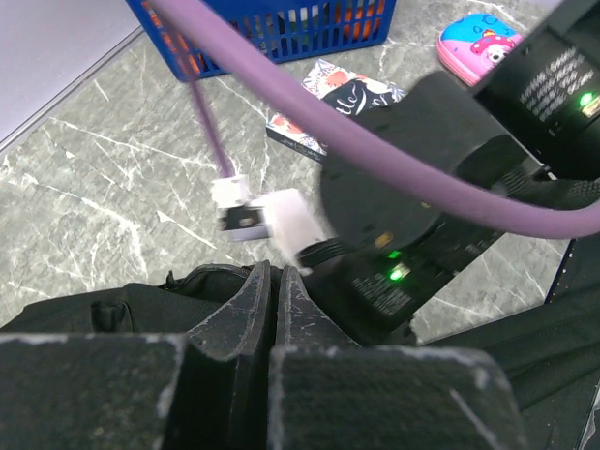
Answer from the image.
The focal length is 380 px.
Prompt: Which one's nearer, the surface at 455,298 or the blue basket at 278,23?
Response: surface at 455,298

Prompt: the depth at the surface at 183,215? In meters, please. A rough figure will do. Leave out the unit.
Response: 0.47

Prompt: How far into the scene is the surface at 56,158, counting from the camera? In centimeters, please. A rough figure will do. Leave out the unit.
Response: 54

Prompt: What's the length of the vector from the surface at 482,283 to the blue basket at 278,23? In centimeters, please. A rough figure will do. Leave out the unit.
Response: 42

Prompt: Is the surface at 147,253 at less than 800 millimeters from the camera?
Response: yes

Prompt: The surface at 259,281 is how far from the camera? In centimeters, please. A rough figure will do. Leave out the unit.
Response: 12

